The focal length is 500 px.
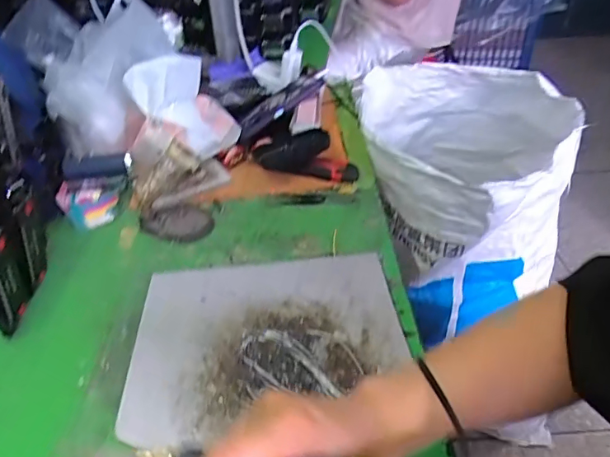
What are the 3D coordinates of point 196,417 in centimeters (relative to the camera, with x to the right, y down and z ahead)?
(-9.0, 15.7, 41.3)

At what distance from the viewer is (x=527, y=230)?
0.714 meters

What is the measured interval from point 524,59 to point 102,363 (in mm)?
2311

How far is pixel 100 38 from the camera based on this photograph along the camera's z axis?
0.785m

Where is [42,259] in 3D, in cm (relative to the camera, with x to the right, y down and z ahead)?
(-29.8, 3.6, 56.3)

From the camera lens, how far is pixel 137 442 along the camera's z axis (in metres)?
0.401

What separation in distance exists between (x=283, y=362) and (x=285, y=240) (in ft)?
0.655

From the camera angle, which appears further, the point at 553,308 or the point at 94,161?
the point at 94,161

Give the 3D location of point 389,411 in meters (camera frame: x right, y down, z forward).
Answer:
(0.052, 0.112, 0.304)

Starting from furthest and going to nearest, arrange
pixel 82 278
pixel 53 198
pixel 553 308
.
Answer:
pixel 53 198
pixel 82 278
pixel 553 308

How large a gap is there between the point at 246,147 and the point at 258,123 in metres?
0.051

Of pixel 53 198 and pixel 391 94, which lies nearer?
pixel 53 198

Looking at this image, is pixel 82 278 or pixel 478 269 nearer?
pixel 82 278

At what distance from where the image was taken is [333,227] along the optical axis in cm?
63.8

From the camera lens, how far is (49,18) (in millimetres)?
1194

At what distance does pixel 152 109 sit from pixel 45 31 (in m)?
0.668

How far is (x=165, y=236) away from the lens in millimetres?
640

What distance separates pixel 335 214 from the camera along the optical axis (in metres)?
0.653

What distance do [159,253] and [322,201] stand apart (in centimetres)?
22.2

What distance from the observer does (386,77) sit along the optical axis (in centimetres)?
90.7

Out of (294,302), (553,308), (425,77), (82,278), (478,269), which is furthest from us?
(425,77)

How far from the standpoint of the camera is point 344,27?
2077 mm

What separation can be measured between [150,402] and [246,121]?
0.553 meters
